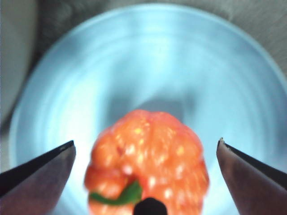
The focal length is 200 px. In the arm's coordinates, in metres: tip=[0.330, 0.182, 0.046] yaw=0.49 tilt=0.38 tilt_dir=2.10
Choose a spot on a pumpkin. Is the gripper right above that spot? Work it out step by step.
Pumpkin: at (150, 165)
Where the gripper would land: (147, 145)
Offset right in the picture ≈ 0.002 m
Offset up in the picture ≈ -0.007 m
Picture right, in the arm's axes = (cos(yaw), sin(yaw)) = (cos(0.49), sin(0.49)) = (0.882, 0.471)
Picture up, in the arm's axes = (-sin(yaw), cos(yaw)) = (-0.471, 0.882)
Move = offset right × picture right + offset up × picture up = 0.002 × (0.882, 0.471) + (-0.007) × (-0.471, 0.882) = (0.005, -0.005) m
Goal = tip + move = (0.330, 0.182) + (0.005, -0.005) = (0.335, 0.177) m
Distance to move = √(0.005² + (-0.005)²) = 0.007 m
Lined up (within 0.02 m)? 0.007 < 0.02, so yes
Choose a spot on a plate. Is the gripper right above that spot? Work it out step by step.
Plate: at (143, 58)
Where the gripper would land: (147, 145)
Offset right in the picture ≈ -0.004 m
Offset up in the picture ≈ 0.065 m
Picture right, in the arm's axes = (cos(yaw), sin(yaw)) = (cos(0.49), sin(0.49)) = (0.882, 0.471)
Picture up, in the arm's axes = (-sin(yaw), cos(yaw)) = (-0.471, 0.882)
Move = offset right × picture right + offset up × picture up = -0.004 × (0.882, 0.471) + 0.065 × (-0.471, 0.882) = (-0.034, 0.055) m
Goal = tip + move = (0.330, 0.182) + (-0.034, 0.055) = (0.296, 0.237) m
Distance to move = √((-0.034)² + 0.055²) = 0.065 m
Lined up (within 0.02 m)? 0.065 ≥ 0.02, so no
